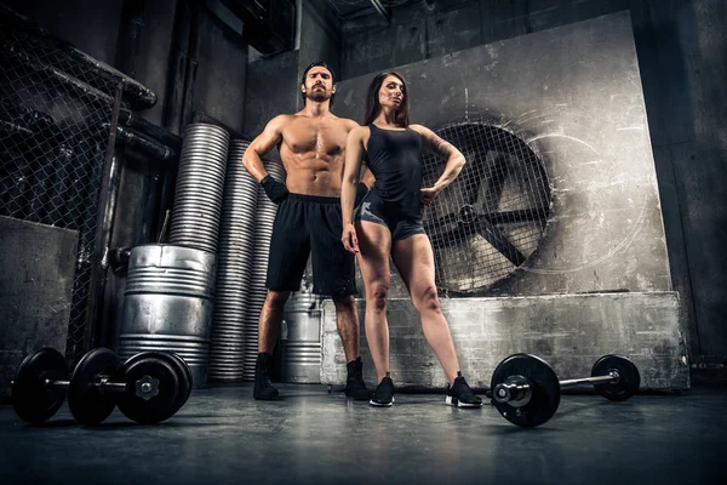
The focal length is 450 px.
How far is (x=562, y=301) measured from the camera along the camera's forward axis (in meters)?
3.10

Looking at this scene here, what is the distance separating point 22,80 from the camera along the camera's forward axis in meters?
3.79

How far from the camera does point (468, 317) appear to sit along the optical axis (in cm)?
326

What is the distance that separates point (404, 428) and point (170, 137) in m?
4.29

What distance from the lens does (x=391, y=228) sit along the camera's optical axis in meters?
2.64

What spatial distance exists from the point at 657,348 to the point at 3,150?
4977mm

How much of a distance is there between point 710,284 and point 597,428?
3.35m

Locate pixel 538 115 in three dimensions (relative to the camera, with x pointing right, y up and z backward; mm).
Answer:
(1570, 1135, -4078)

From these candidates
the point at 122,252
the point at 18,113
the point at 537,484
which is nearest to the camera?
the point at 537,484

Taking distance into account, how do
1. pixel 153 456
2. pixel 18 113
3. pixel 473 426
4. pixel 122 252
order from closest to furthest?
pixel 153 456 < pixel 473 426 < pixel 18 113 < pixel 122 252

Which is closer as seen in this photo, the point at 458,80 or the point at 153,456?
the point at 153,456

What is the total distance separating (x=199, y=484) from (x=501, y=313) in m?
2.58

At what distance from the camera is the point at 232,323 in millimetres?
4590

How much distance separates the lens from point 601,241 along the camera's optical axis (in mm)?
3623

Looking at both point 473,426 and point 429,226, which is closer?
point 473,426

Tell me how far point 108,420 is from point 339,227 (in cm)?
162

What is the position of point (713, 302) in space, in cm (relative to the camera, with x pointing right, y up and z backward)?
(317, -54, -412)

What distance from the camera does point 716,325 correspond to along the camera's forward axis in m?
4.09

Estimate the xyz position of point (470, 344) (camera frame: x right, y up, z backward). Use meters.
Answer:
(0.76, -0.72, -3.22)

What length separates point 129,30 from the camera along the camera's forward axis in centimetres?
474

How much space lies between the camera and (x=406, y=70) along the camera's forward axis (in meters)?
4.77

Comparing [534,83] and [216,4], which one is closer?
[534,83]

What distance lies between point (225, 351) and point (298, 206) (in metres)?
2.24
